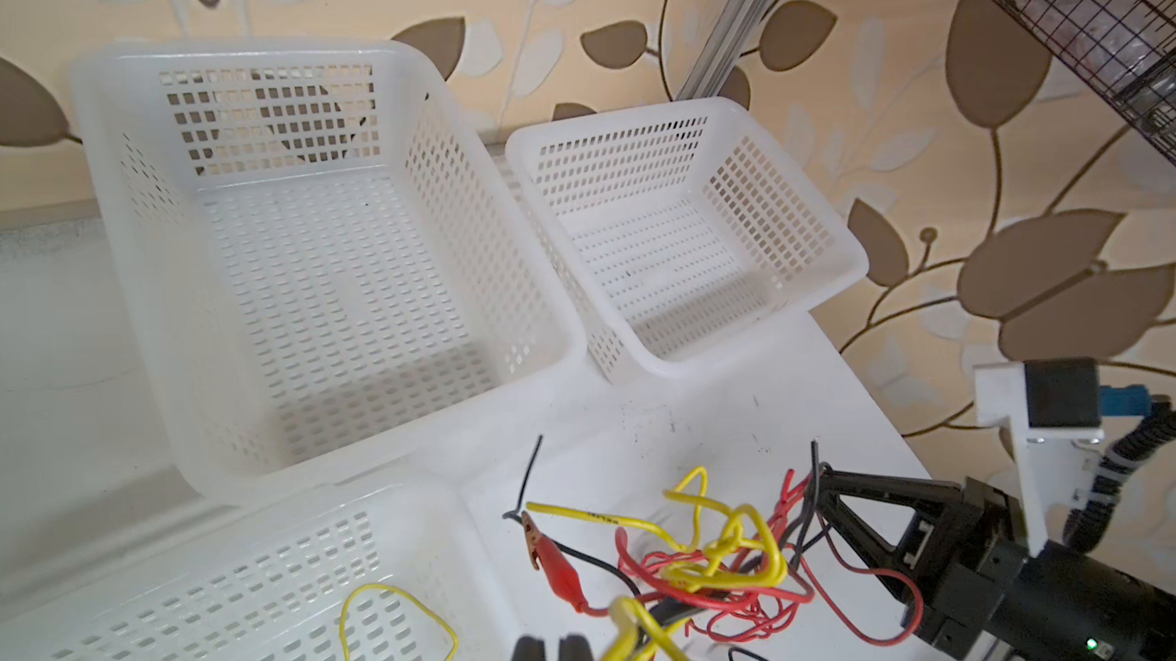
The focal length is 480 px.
**Question:** Set the gripper width for the basket at <351, 309>: how wide is it?
**Answer:** 26.6 cm

